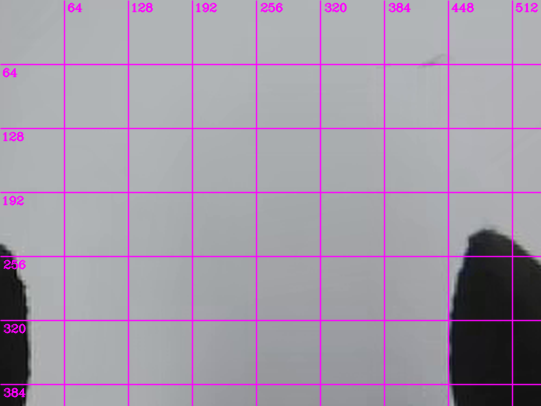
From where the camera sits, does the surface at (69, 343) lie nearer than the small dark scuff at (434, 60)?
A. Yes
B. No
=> A
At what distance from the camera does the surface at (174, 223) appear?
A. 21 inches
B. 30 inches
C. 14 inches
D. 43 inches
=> C
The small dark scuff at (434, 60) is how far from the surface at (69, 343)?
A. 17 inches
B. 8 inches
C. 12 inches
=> B
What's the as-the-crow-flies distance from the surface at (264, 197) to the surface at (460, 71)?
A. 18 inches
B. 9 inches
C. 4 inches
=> C
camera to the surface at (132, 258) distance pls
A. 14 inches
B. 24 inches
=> A
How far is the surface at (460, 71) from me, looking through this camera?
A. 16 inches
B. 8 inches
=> A
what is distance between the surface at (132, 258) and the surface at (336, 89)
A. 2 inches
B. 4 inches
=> B
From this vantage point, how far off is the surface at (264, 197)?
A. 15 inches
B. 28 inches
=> A
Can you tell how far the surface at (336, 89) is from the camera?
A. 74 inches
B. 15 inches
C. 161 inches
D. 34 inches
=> B
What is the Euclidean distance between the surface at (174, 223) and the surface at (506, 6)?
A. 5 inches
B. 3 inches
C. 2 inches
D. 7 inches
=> D
